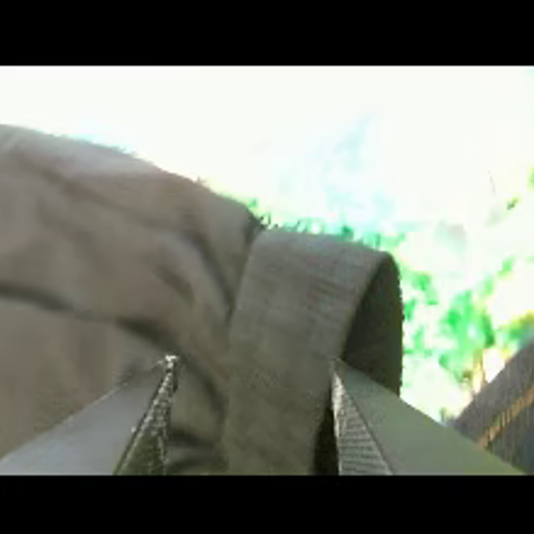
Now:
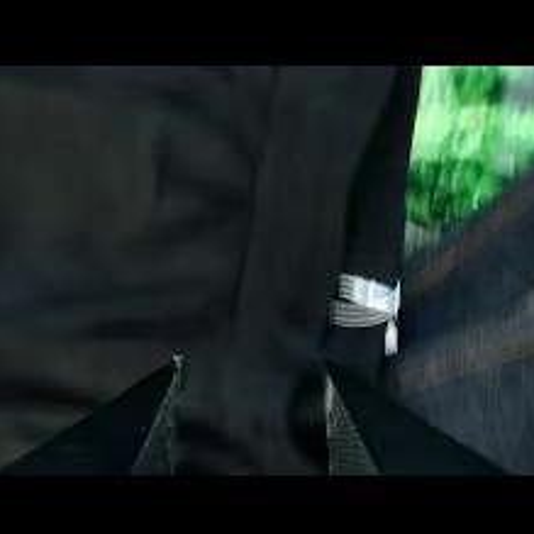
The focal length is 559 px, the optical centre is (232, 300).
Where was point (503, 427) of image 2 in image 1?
out of view
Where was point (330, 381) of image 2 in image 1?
on the gripper
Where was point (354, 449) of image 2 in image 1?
on the gripper
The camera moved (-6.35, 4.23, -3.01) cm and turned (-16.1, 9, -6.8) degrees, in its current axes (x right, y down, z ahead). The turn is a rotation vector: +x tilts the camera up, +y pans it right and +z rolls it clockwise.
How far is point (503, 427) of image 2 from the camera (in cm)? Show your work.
Same point in image 1: out of view, so can't triangulate
Depth ≈ 23.7 cm
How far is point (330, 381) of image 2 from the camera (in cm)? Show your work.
Same point in image 1: it moves with the camera, so can't triangulate
Depth ≈ 15.0 cm
